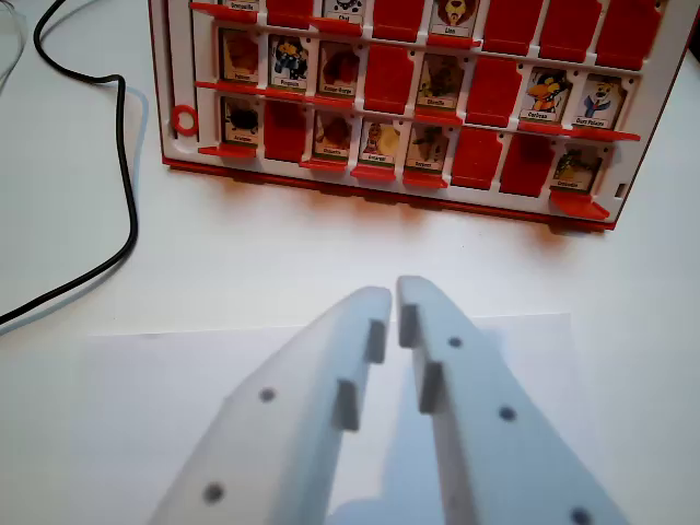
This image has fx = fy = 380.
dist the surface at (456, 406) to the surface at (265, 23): 23.1 centimeters
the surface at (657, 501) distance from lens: 18.3 centimeters
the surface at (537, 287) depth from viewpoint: 24.1 centimeters
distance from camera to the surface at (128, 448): 18.4 centimeters
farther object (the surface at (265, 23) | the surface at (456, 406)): the surface at (265, 23)
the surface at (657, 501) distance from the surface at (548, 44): 24.4 centimeters
